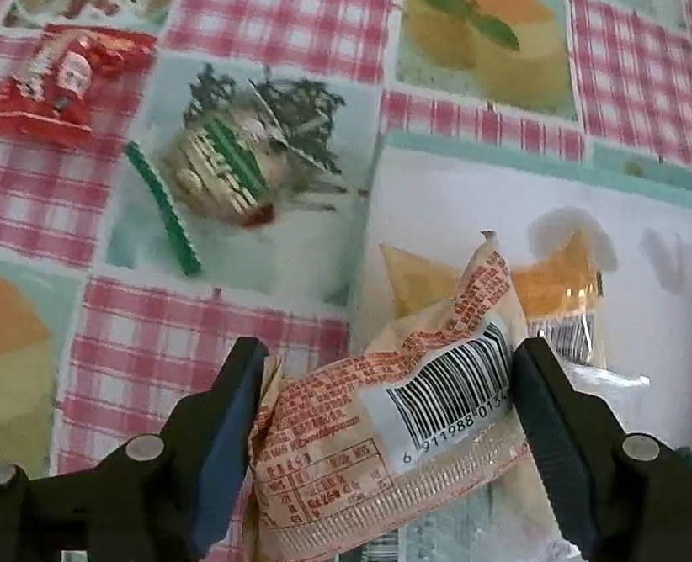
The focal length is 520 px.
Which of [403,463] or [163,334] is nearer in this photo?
[403,463]

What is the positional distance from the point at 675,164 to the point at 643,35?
10.9 centimetres

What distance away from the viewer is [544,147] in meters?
0.269

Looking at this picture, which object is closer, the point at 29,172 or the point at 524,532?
the point at 524,532

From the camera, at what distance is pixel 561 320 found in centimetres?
19.9

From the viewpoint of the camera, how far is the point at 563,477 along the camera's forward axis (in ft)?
0.262

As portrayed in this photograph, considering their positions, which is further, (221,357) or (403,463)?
(221,357)

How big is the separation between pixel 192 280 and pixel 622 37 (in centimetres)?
32.6

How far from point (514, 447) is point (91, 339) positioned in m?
0.181

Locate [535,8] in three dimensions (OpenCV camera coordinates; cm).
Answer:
(12.5, -17.9, 29.2)

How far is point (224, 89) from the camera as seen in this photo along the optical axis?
0.814ft

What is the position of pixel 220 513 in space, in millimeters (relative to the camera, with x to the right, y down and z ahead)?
(-22, 40, 81)

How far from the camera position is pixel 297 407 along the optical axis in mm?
105

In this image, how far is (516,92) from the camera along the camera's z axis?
27.5 centimetres

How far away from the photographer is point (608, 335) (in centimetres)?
24.7

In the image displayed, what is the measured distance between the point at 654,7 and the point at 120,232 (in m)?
0.406

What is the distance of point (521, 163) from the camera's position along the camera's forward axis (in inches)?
9.33
